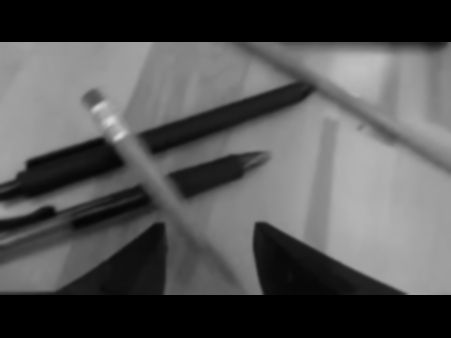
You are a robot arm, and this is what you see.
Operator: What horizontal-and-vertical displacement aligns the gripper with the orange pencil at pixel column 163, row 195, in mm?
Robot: 18 millimetres left and 12 millimetres up
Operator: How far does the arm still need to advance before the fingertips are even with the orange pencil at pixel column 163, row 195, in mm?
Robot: Approximately 10 millimetres
